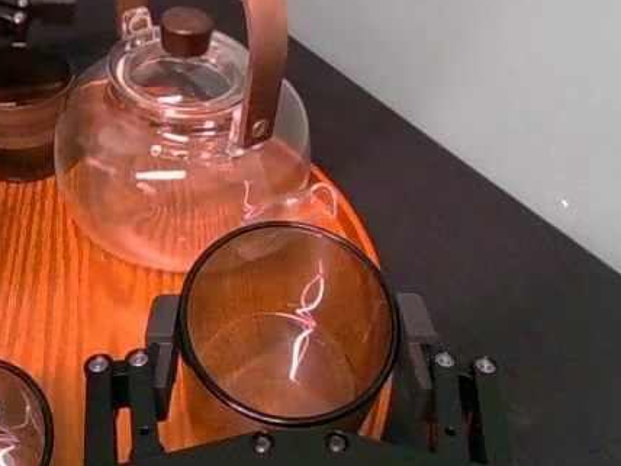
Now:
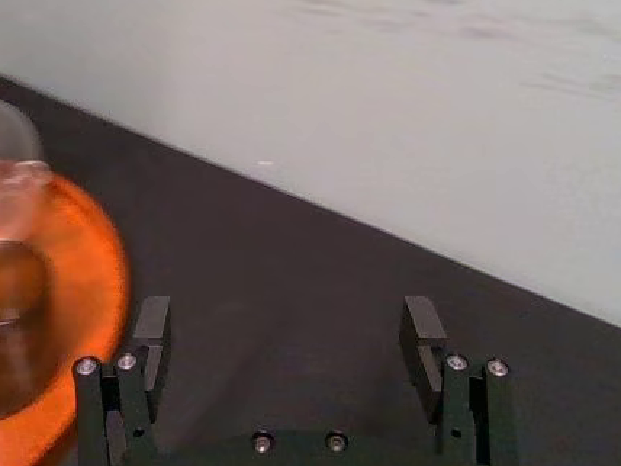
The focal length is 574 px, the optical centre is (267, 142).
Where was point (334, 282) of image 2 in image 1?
out of view
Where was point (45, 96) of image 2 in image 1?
[299, 45]
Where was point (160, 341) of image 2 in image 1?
on the gripper
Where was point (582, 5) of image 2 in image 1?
out of view
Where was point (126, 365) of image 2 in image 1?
on the gripper
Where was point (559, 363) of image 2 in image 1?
out of view
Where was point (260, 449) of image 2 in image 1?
on the gripper
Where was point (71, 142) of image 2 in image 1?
[325, 114]
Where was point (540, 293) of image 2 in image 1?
out of view
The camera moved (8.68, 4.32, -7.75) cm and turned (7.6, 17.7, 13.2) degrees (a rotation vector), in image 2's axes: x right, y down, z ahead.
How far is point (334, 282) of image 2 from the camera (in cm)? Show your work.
Same point in image 1: out of view, so can't triangulate
Estimated depth ≈ 38.9 cm
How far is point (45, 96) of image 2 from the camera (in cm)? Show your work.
Same point in image 1: (299, 45)
Lens distortion: small
Without the rotation = (299, 45) rotated by (-7.6, -17.7, -13.2) degrees = (106, 136)
Parallax in x = 106 - 45 = 61 px
Pixels from centre = 106 - 267 = -161 px
Depth = (focal length · move right - pixels from centre · move ahead) / parallax = (574 · 8.68 - (-161) · (-7.75)) / 61 = (4982.32 - 1247.75) / 61 = 3734.57 / 61 = 61.2 cm
